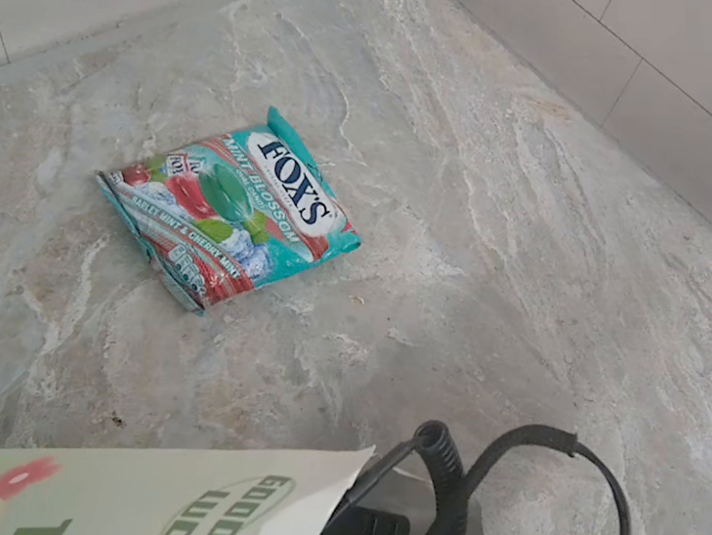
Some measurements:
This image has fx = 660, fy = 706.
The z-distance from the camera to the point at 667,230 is 23in.
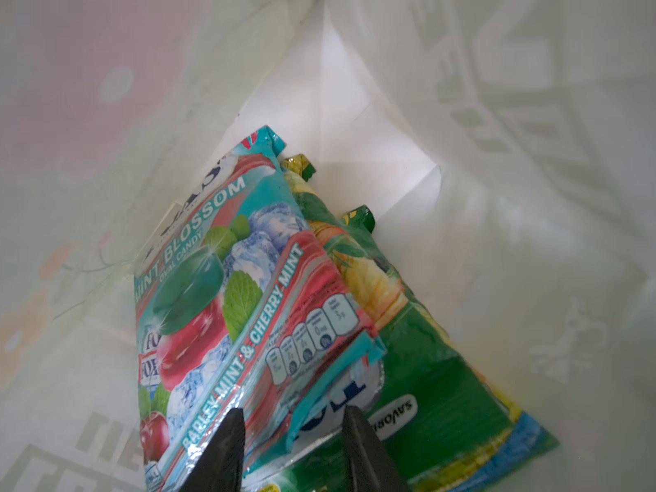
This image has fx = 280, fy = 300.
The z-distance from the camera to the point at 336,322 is 4in.
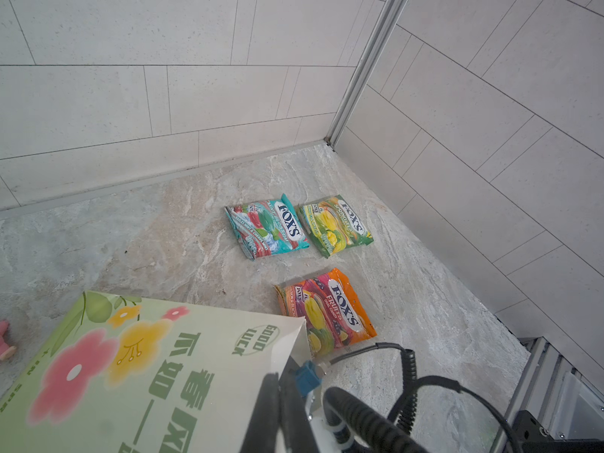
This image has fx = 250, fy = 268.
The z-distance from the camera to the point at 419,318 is 21in.
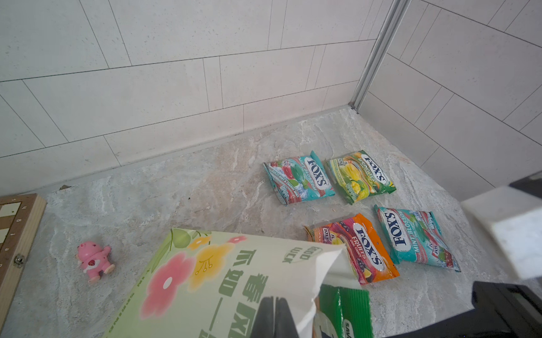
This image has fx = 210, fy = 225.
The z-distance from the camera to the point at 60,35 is 14in.
